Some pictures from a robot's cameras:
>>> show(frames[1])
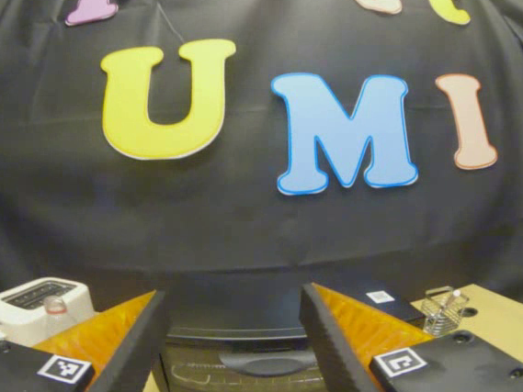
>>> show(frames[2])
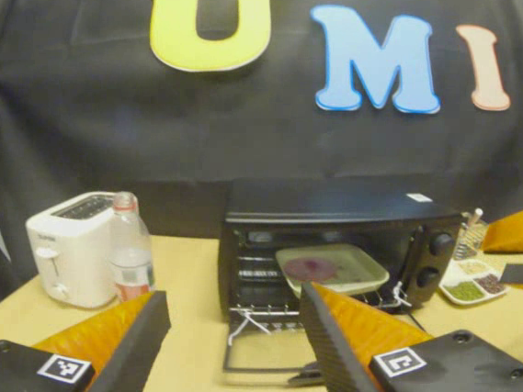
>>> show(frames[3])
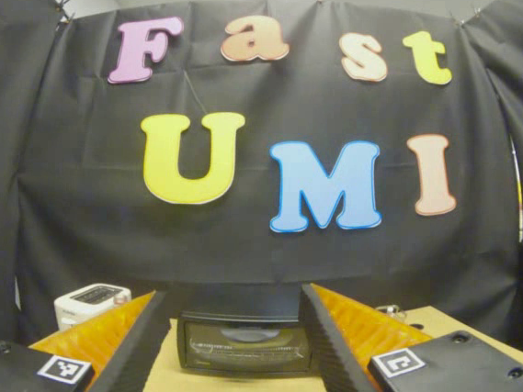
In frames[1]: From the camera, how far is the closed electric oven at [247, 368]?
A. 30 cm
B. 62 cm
A
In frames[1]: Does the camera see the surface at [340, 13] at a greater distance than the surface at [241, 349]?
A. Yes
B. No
A
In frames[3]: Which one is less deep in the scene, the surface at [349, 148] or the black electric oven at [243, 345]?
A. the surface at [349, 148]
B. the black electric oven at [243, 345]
B
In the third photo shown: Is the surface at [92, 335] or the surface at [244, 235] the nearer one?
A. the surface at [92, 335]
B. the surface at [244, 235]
A
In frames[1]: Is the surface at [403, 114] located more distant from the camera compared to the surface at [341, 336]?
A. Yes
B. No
A
